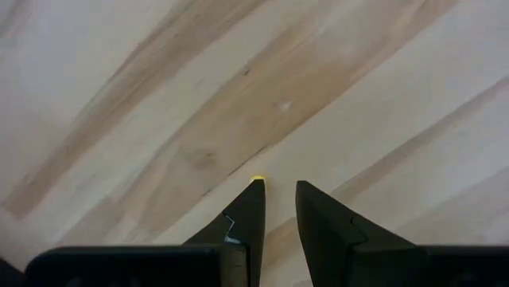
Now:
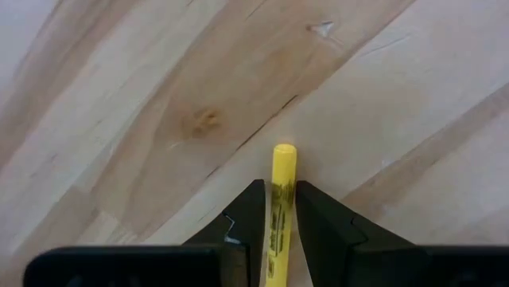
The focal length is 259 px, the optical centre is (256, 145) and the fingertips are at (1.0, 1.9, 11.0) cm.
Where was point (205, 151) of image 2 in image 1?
[203, 178]
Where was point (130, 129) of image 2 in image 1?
[150, 162]
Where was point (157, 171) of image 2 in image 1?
[167, 189]
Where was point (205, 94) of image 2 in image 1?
[205, 141]
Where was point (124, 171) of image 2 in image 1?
[144, 188]
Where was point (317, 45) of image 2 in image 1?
[281, 114]
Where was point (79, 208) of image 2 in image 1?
[109, 212]
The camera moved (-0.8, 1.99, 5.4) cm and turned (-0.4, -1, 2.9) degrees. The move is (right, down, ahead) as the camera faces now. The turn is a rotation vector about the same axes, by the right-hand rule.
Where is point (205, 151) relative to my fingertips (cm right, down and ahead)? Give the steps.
Match in image 1: (203, 178)
Lens distortion: small
Corrected for the turn = (203, 178) rotated by (0.4, 1, -2.9) degrees = (209, 179)
Shift in y = 179 − 151 = 28 px
Pixels from centre = 179 − 145 = 34 px
Depth = (focal length × move down − pixels from centre × move ahead) / shift = (259 × 1.99 − 34 × 5.4) / 28 = (515.41 − 183.6) / 28 = 331.81 / 28 = 11.9 cm
Right of the camera = (x − centre x) × depth / focal length = (205 − 256) × 11.9 / 259 = -2.3 cm
Down from the camera = (y − centre y) × depth / focal length = (151 − 145) × 11.9 / 259 = 0.3 cm
Offset = (right, down, depth) − fingertips = (-2.3, 0.3, 11.9) − (1.0, 1.9, 11.0) = (-3.3, -1.6, 0.9) cm
Between the fingers? maybe
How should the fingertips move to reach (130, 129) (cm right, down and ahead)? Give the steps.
Match in image 1: (150, 162)
Lens distortion: small
Corrected for the turn = (150, 162) rotated by (0.4, 1, -2.9) degrees = (156, 165)
Shift in y = 165 − 129 = 36 px
Pixels from centre = 165 − 145 = 20 px
Depth = (focal length × move down − pixels from centre × move ahead) / shift = (259 × 1.99 − 20 × 5.4) / 36 = (515.41 − 108) / 36 = 407.41 / 36 = 11.3 cm
Right of the camera = (x − centre x) × depth / focal length = (130 − 256) × 11.3 / 259 = -5.5 cm
Down from the camera = (y − centre y) × depth / focal length = (129 − 145) × 11.3 / 259 = -0.7 cm
Offset = (right, down, depth) − fingertips = (-5.5, -0.7, 11.3) − (1.0, 1.9, 11.0) = (-6.5, -2.6, 0.3) cm
Between the fingers? no
